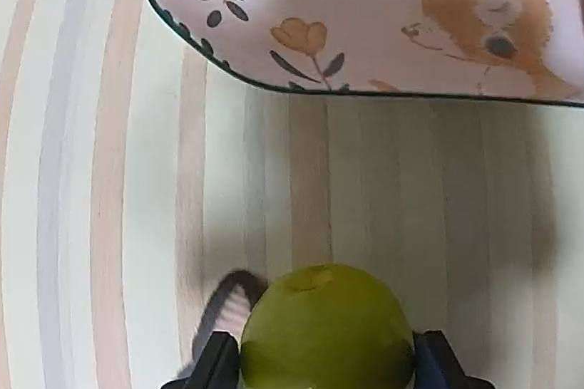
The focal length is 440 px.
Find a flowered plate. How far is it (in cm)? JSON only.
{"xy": [346, 3], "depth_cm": 15.9}
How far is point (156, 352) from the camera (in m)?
0.155
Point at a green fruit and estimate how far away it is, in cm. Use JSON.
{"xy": [326, 338], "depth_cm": 10.1}
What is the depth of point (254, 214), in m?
0.160
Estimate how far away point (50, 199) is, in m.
0.158
